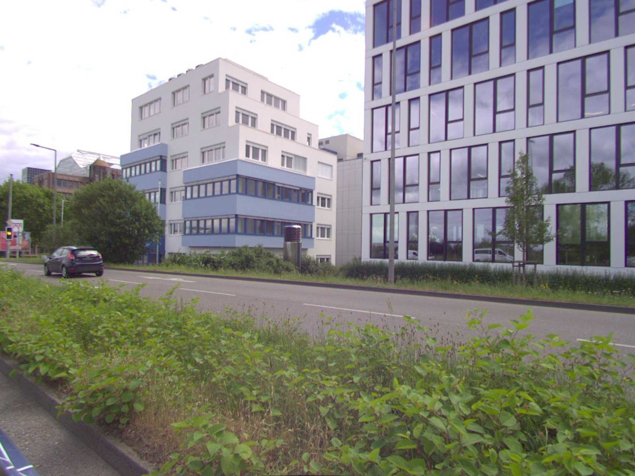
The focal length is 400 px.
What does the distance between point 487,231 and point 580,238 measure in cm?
546

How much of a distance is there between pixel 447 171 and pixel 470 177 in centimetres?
132

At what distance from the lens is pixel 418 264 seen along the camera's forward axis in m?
24.2

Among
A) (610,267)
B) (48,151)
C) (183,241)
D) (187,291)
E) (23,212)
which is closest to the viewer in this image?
(187,291)

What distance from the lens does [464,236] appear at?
22817 millimetres

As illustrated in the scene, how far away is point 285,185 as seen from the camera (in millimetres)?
41644

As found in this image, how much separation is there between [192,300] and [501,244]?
683 inches

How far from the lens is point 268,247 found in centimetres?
3959

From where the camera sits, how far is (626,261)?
18356mm

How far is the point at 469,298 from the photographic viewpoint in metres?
10.8

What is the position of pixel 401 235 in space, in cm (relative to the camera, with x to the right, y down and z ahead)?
(531, -16, 2529)

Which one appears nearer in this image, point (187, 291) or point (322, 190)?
point (187, 291)

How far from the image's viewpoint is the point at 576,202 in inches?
771

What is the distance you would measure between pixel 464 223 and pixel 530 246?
6047 millimetres

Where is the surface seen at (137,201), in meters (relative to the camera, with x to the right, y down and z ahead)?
(-12.32, -2.44, 26.71)

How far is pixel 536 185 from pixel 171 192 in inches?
1513

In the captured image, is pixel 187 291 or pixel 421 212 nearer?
pixel 187 291

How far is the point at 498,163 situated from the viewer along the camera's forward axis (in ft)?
71.8

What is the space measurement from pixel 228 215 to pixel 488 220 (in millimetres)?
22233

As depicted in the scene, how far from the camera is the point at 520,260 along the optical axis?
828 inches

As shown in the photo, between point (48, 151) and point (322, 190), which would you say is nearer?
point (48, 151)

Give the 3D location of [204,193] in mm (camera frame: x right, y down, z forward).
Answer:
(-11454, -4359, 39671)

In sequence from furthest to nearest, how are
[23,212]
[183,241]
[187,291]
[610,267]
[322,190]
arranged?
[23,212] → [322,190] → [183,241] → [610,267] → [187,291]
